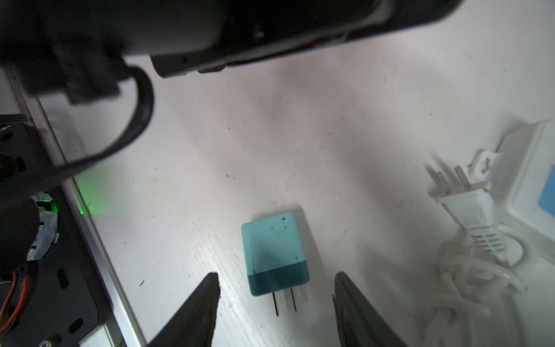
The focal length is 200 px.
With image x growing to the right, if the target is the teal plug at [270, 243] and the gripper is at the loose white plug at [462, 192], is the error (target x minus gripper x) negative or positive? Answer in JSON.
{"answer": "negative"}
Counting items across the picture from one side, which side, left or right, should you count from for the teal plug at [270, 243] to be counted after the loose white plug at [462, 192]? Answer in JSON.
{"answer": "right"}
